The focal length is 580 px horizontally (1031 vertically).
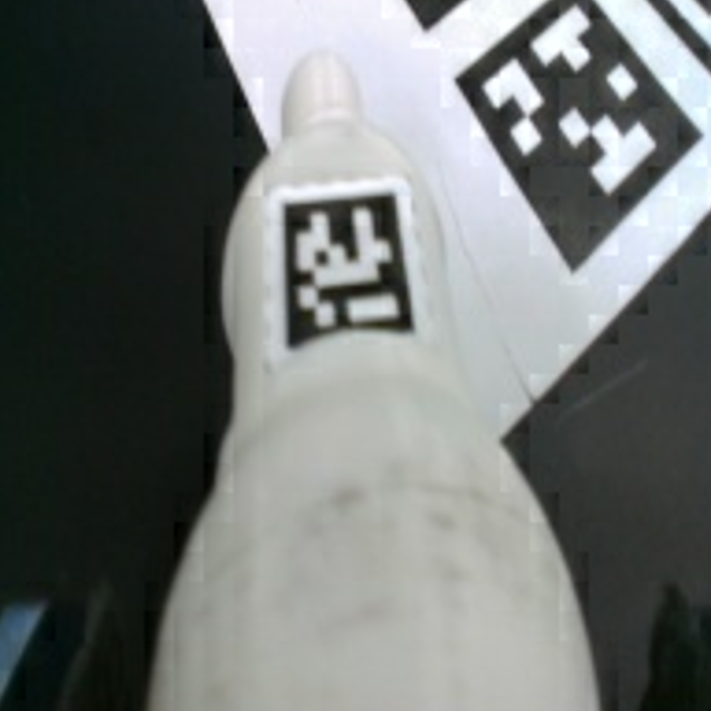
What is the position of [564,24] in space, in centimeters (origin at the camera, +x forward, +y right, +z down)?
(17.5, 6.3, -5.6)

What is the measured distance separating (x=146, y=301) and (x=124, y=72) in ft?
0.172

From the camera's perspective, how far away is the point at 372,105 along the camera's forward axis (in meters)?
0.166

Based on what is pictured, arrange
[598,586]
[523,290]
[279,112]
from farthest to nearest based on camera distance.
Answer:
[279,112] → [523,290] → [598,586]

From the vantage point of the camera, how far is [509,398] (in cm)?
13.4

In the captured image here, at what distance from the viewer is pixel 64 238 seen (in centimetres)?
15.5

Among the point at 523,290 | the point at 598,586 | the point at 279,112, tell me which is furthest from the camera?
the point at 279,112

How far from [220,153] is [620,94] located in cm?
11.3

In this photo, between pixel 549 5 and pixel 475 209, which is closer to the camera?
pixel 475 209

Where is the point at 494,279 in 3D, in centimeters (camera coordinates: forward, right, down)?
(14.5, 3.4, -1.1)

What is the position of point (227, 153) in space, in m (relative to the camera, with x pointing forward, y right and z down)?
(0.163, -0.036, -0.032)

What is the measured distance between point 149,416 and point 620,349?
11.0 centimetres

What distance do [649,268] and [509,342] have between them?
0.038 m

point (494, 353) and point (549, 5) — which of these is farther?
point (549, 5)

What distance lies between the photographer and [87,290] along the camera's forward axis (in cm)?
14.9

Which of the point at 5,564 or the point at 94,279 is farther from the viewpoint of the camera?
the point at 94,279

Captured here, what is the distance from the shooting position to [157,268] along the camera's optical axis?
151 millimetres

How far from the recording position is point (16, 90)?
17.5 centimetres

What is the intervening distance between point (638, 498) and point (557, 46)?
0.083m

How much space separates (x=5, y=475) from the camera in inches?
5.23

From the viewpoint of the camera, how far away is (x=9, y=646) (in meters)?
0.072

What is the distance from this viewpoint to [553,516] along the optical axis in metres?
0.124
